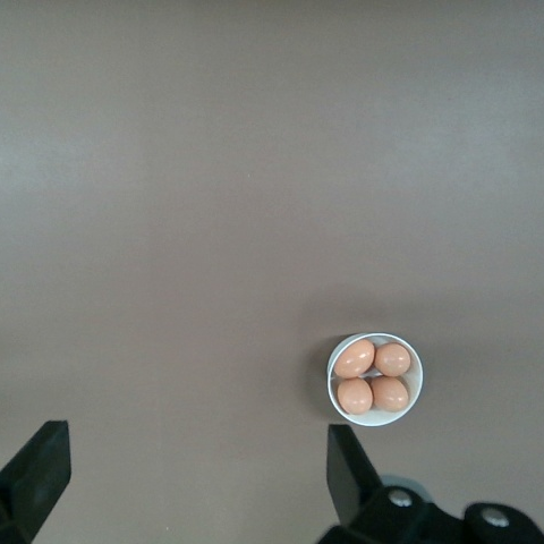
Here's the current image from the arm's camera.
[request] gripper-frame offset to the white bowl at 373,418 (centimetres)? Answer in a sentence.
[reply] You'd move 19.0 cm to the right, 16.3 cm down and 36.0 cm forward.
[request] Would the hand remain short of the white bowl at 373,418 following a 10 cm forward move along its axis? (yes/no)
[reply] Yes
